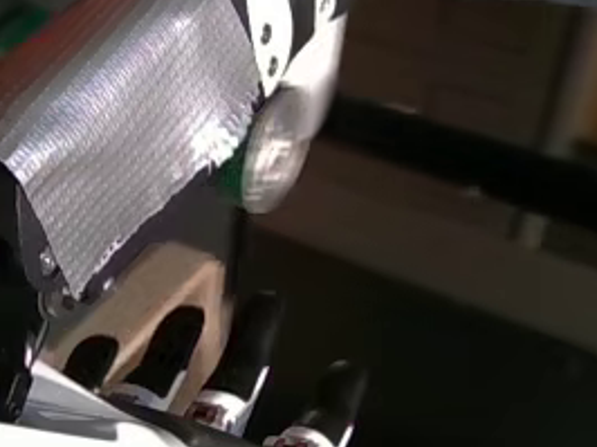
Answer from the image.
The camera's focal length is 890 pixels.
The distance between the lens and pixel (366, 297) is 2.56 m.
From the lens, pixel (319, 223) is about 2.25 m away.
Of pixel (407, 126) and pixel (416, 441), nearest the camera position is pixel (407, 126).
